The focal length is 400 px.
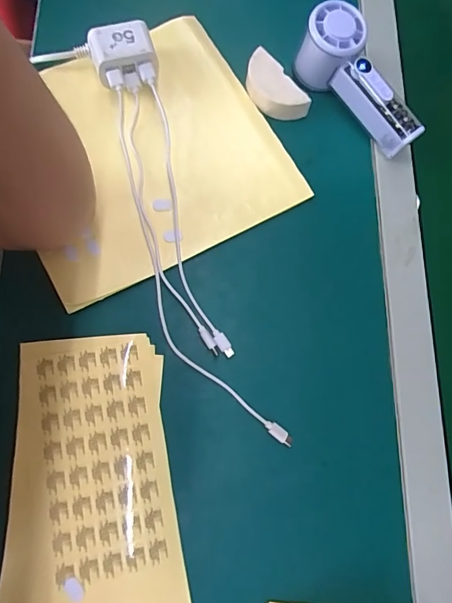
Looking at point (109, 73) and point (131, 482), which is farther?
point (109, 73)

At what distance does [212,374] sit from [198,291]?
7.5 centimetres

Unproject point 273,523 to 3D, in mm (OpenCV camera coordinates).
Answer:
(39, 182, 329)

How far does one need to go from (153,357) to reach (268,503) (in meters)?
0.154

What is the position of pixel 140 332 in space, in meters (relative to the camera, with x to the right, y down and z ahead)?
(-0.073, 0.027, 0.343)

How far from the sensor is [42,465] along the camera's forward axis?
30.9cm

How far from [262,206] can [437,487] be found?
301 millimetres

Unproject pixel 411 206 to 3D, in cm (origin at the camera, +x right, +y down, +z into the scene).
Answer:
(19.0, -9.7, 41.2)

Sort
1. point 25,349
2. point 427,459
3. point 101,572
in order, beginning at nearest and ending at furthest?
point 101,572 < point 25,349 < point 427,459

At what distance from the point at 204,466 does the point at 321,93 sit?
0.386 metres

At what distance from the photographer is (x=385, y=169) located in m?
0.417

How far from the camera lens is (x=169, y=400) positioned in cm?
34.0

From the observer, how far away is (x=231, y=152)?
396mm

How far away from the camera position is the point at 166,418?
0.337 m

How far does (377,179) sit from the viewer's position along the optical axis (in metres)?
0.421

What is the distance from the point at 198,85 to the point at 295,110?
102mm

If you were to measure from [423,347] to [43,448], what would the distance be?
35.1 centimetres

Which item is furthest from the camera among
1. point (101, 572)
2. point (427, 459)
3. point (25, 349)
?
point (427, 459)

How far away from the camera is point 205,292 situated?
36.6 centimetres

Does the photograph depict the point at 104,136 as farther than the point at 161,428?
Yes

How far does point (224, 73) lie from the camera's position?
417mm

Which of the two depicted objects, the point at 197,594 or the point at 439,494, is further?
the point at 439,494

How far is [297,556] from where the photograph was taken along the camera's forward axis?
0.324 m
